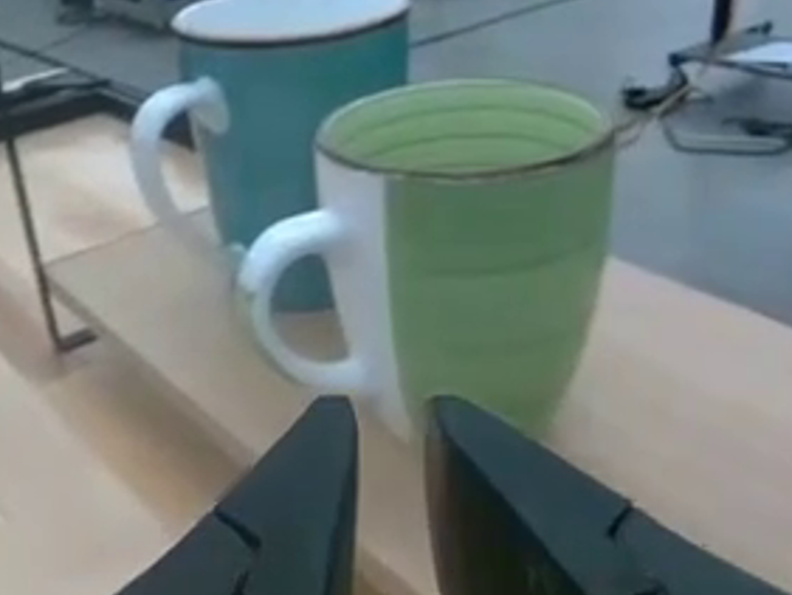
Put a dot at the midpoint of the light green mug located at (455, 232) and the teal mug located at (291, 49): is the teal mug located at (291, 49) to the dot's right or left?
left
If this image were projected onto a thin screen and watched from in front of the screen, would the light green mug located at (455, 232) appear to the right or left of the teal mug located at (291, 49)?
right
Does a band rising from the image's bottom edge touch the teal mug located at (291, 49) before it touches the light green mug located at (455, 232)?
no
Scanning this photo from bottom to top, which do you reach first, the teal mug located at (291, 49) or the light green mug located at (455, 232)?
the light green mug
